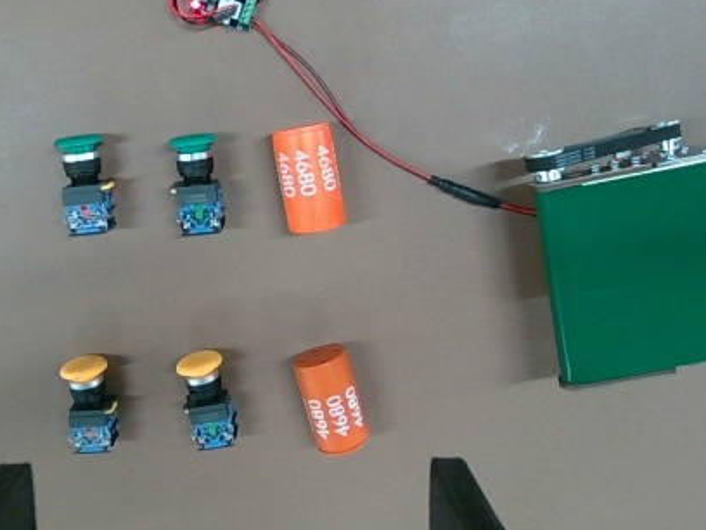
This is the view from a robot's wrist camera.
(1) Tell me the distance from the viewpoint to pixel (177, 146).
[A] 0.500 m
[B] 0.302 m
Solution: [A]
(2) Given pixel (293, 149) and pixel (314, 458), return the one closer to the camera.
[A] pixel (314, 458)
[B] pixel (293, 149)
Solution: [B]
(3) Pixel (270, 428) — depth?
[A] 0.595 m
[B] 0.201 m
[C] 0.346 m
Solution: [A]
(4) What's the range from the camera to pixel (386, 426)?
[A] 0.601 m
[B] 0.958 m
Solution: [A]
